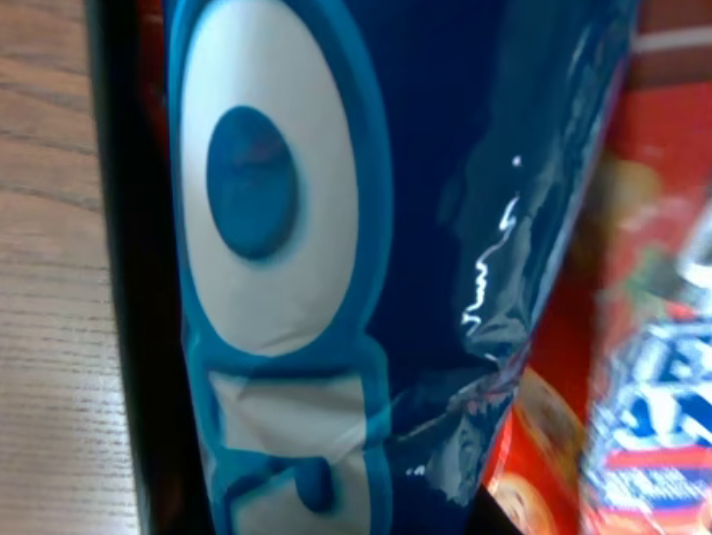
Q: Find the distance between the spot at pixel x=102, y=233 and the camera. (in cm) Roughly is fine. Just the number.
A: 15
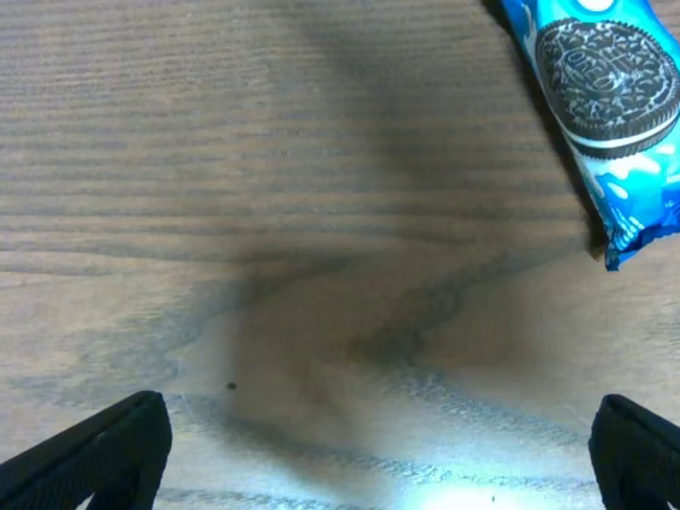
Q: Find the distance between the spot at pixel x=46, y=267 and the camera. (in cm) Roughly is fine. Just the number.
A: 18
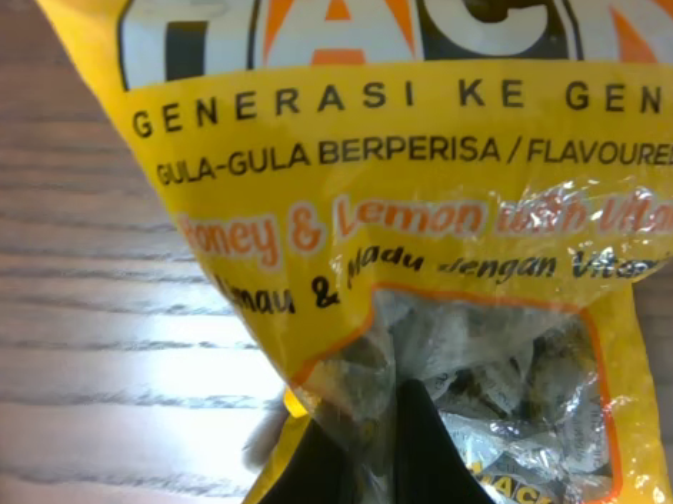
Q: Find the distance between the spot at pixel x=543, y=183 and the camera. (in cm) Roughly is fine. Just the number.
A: 8
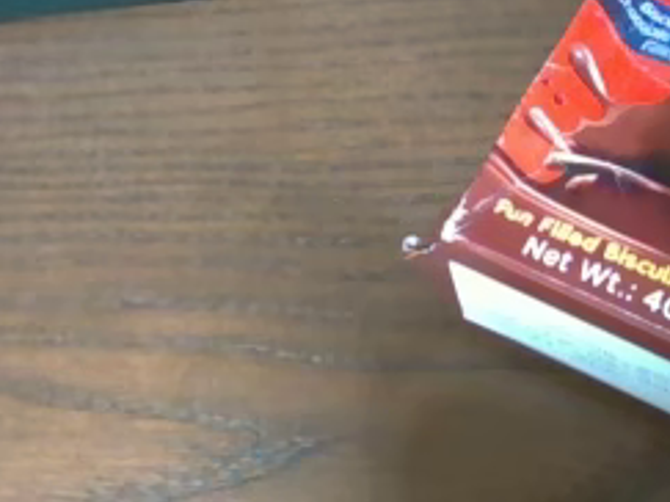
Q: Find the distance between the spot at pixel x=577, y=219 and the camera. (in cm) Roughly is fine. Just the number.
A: 14
